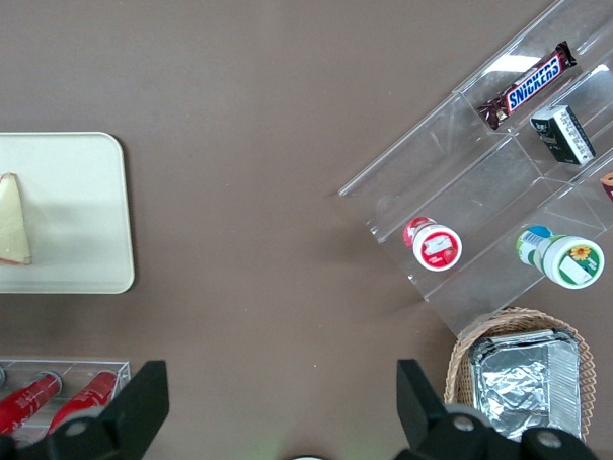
How far is the surface at (373,233) from the surface at (236,356)?
=> 308 mm.
Locate any tray with one point.
=> (81,209)
